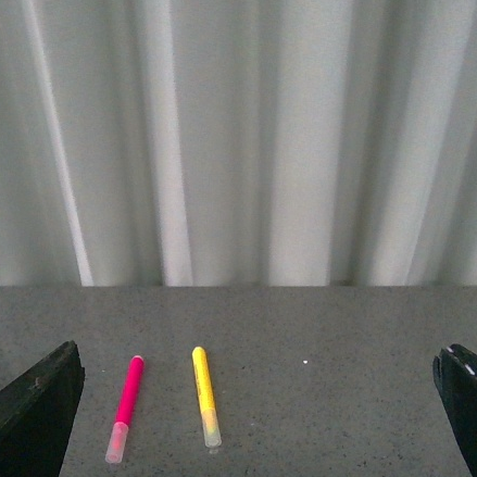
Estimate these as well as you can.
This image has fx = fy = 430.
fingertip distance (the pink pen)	370 millimetres
